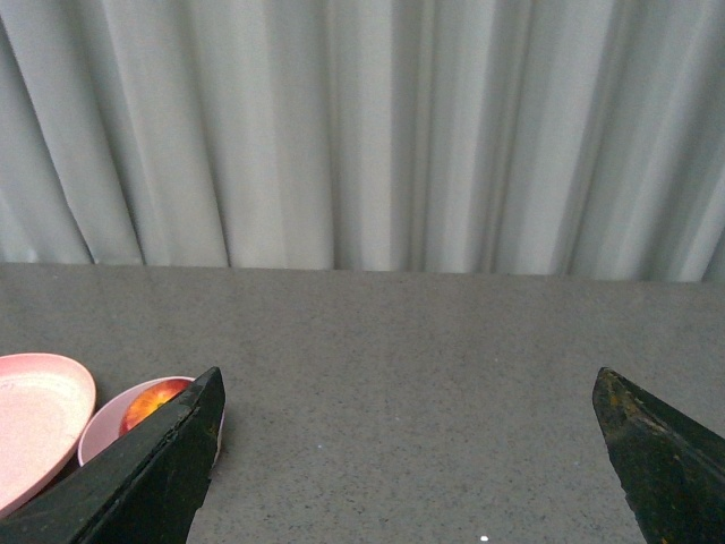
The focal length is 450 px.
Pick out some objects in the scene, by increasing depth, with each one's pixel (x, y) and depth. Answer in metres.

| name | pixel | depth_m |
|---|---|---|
| pink bowl | [103, 428] | 0.406 |
| pink plate | [48, 400] | 0.483 |
| gray curtain | [579, 137] | 0.615 |

